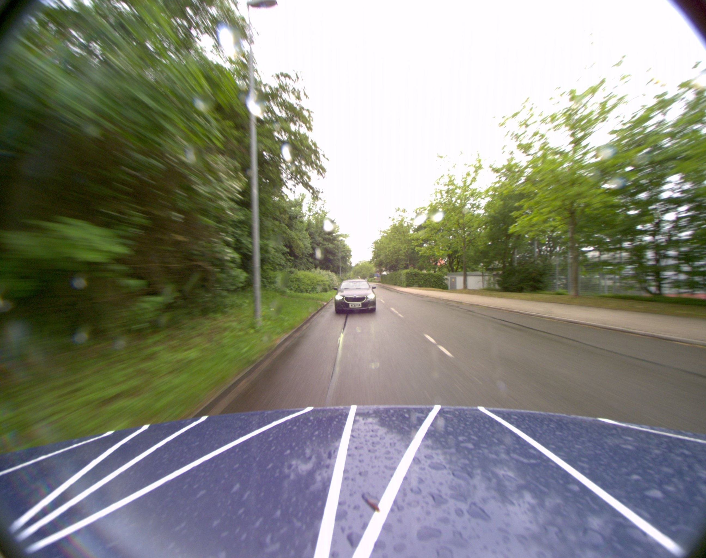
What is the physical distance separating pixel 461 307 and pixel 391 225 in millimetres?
28488

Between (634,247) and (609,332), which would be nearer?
(609,332)

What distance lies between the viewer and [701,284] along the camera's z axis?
392 inches

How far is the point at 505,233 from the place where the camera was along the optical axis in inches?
776

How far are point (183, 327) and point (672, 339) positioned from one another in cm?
1248

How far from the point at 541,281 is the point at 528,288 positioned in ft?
3.25

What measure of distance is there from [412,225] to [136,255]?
39559 millimetres

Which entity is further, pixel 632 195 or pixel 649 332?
pixel 632 195

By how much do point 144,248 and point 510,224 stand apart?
793 inches

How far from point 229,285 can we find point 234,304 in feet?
7.19

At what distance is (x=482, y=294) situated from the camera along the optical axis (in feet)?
59.6

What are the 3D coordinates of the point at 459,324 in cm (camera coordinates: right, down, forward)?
(354, 145, 834)

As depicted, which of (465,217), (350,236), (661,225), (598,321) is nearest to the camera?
(598,321)

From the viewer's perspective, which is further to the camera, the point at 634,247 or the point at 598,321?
the point at 634,247

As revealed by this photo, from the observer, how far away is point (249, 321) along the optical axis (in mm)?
8037

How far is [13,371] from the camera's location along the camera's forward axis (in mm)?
3282

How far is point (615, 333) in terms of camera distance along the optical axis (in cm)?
699

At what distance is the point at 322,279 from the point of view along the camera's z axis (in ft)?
72.2

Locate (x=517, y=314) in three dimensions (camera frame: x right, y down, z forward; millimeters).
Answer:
(6920, 1389, 10523)

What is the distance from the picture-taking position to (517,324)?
328 inches

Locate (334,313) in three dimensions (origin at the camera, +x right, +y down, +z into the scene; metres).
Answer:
(-0.97, 1.53, 12.15)

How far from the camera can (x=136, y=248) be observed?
396 cm

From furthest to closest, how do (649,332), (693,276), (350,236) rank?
(350,236) → (693,276) → (649,332)
